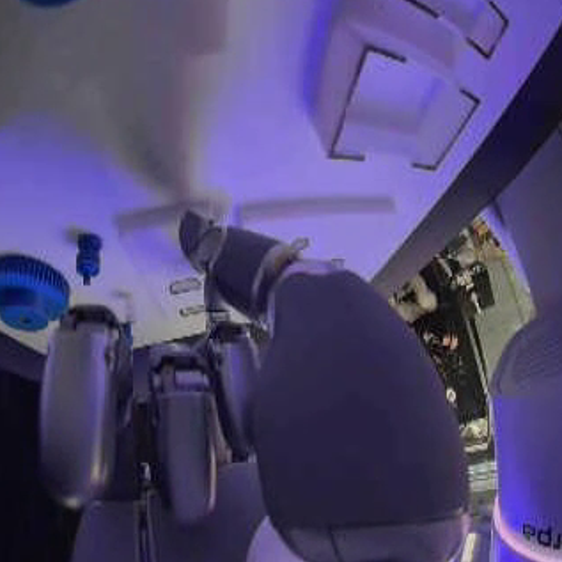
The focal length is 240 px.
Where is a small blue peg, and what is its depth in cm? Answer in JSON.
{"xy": [89, 250], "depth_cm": 10.5}
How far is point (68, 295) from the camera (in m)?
0.126
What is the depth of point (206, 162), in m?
0.098
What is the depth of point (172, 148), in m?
0.087
